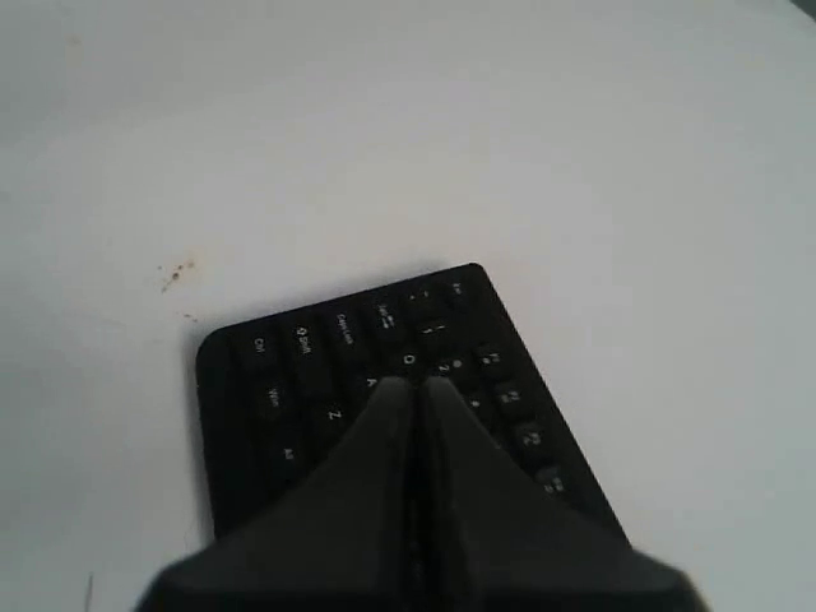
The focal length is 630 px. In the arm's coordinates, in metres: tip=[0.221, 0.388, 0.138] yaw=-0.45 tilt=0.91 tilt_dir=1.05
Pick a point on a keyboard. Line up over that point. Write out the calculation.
Keyboard: pixel (284, 379)
Spot straight below the gripper: (363, 566)
Gap right in the picture: about -0.037 m
Gap up in the picture: about 0.068 m
Picture right, in the arm's axes = (cos(yaw), sin(yaw)) = (cos(-0.45), sin(-0.45)) = (0.900, -0.435)
Picture up, in the arm's axes = (-sin(yaw), cos(yaw)) = (0.435, 0.900)
Move = gap right * picture right + gap up * picture up = -0.037 * (0.900, -0.435) + 0.068 * (0.435, 0.900) = (-0.004, 0.077) m
New position = tip + move = (0.221, 0.388) + (-0.004, 0.077) = (0.217, 0.465) m
Distance to move = sqrt((-0.004)^2 + 0.077^2) = 0.077 m
Already lined up (within 0.02 m)? 0.077 >= 0.02, so no
